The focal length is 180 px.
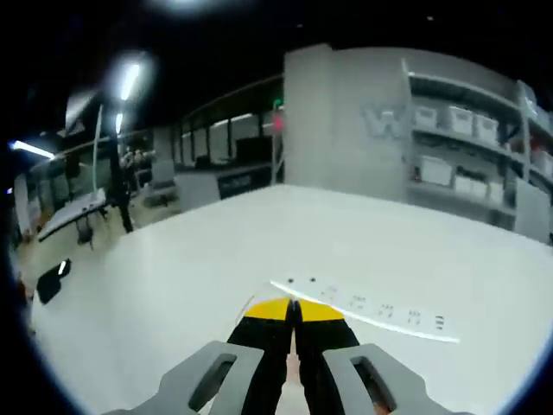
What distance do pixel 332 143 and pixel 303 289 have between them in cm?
225.5

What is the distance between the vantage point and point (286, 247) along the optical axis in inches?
14.07

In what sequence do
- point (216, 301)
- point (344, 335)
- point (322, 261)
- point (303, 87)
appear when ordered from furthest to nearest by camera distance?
point (303, 87), point (322, 261), point (216, 301), point (344, 335)

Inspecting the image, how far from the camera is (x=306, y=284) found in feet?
0.841

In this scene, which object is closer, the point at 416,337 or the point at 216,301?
the point at 416,337

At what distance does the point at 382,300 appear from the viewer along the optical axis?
210mm

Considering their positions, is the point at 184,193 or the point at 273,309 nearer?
the point at 273,309

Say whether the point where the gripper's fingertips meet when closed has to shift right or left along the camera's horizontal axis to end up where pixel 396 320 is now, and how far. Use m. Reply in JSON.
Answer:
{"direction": "right", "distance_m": 0.124}

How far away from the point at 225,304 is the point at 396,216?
53.7 centimetres

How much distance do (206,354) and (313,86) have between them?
8.699 ft

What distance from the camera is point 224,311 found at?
199 mm

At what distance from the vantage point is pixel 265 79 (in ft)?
8.710

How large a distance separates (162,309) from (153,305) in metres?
0.021

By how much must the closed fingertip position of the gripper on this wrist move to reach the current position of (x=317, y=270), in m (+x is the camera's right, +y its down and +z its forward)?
(0.036, 0.036, 0.160)

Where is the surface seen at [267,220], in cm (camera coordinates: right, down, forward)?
(-5.8, 1.5, 49.6)

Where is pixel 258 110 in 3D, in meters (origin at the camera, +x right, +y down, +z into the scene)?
(-0.557, -1.938, 2.968)

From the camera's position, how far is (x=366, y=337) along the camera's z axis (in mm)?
158

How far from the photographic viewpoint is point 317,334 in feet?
0.222

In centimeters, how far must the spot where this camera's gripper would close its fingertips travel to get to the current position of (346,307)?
12.2

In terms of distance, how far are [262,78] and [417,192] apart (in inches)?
123.61

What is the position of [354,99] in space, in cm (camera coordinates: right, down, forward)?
(89.0, -155.1, 200.1)

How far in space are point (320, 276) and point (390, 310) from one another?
0.123 meters

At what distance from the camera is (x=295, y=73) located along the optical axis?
201.7 cm

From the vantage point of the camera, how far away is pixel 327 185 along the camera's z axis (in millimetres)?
2360

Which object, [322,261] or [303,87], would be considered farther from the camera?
[303,87]

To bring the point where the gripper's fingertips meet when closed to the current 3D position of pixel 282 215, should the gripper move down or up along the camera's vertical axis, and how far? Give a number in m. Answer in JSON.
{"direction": "up", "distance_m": 0.052}

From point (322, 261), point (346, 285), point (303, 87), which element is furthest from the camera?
point (303, 87)
